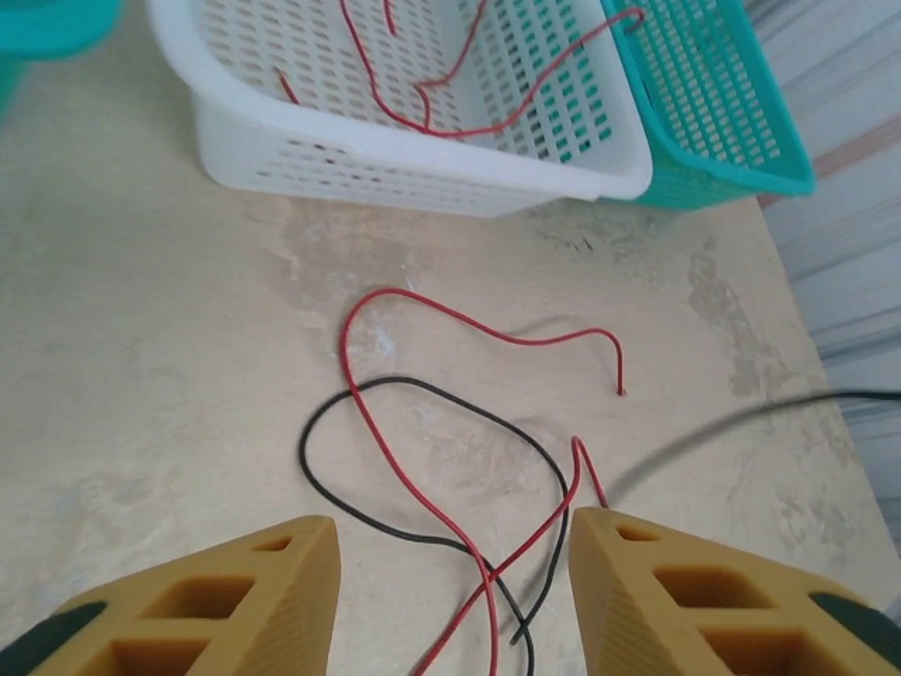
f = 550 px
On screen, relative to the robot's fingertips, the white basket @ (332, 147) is higher.
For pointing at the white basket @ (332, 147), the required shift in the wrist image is up.
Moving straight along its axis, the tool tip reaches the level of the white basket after 0.137 m.
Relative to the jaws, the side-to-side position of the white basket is 0.042 m to the left.
